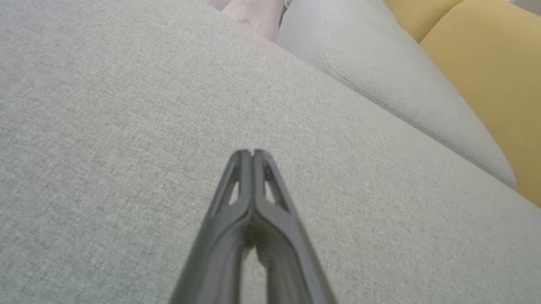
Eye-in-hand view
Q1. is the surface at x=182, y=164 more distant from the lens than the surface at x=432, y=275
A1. no

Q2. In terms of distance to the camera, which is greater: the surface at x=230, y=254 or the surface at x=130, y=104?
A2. the surface at x=130, y=104

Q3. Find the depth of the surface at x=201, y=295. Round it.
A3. 6 centimetres

